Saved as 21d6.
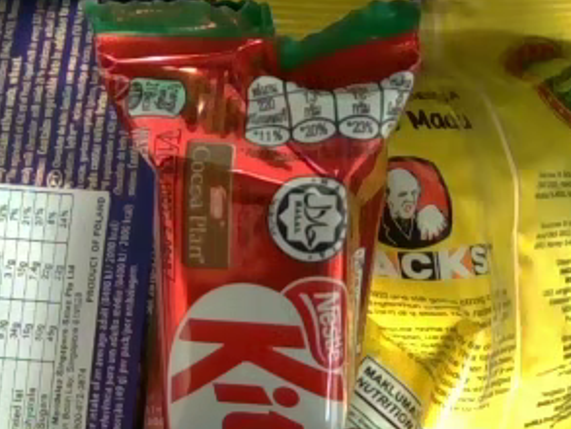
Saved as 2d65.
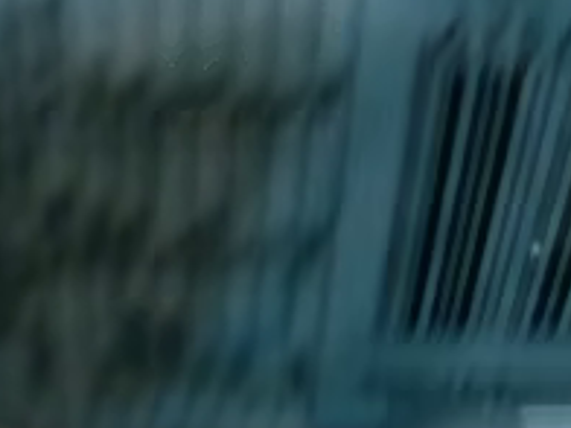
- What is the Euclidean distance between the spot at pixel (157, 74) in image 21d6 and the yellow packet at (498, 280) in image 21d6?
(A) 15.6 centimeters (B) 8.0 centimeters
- B
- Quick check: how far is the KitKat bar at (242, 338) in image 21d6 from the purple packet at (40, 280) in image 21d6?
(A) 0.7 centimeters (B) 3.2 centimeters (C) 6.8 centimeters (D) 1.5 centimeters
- B
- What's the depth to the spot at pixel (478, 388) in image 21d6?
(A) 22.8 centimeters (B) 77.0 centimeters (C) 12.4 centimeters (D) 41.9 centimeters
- C
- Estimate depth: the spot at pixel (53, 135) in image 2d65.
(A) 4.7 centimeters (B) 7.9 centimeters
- A
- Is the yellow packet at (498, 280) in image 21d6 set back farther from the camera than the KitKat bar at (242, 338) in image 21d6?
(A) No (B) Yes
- B
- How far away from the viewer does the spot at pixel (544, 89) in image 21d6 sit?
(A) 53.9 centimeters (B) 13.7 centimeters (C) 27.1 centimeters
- B
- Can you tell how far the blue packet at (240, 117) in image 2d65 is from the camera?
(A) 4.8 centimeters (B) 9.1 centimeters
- A
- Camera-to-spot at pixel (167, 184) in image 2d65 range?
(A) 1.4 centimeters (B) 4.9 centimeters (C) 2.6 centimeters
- B
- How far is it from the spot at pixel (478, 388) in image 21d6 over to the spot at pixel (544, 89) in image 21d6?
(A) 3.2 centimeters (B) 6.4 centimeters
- B
